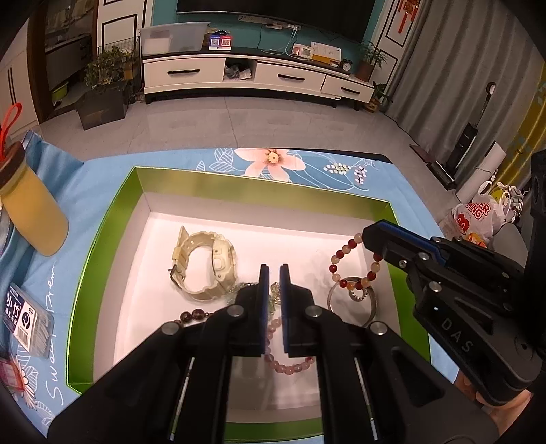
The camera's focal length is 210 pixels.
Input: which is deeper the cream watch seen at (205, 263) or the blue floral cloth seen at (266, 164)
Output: the blue floral cloth
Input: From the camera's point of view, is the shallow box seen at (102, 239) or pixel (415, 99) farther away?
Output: pixel (415, 99)
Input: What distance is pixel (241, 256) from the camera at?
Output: 21.5 cm
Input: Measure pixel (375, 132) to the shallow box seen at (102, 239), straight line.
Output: 204.5 cm
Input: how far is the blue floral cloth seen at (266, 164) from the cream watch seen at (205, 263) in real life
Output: 18.0 cm
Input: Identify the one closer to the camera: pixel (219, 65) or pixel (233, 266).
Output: pixel (233, 266)
